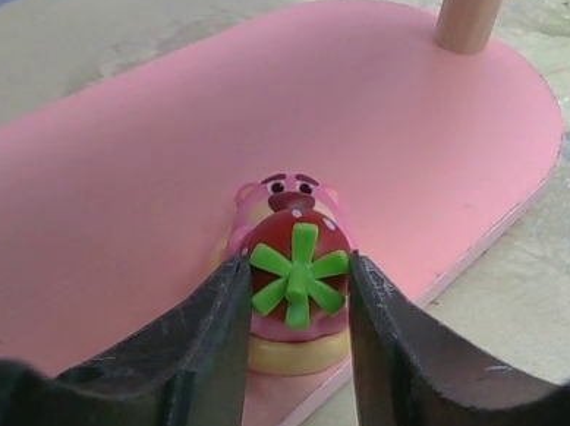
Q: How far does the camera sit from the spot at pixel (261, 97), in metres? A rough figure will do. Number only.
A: 0.27
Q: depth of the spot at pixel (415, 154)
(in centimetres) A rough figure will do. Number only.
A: 25
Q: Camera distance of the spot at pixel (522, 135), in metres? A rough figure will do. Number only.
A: 0.26
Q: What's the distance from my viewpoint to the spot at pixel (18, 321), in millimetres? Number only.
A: 188
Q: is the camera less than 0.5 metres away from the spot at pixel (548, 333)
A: yes
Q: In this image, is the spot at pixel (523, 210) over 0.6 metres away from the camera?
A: no
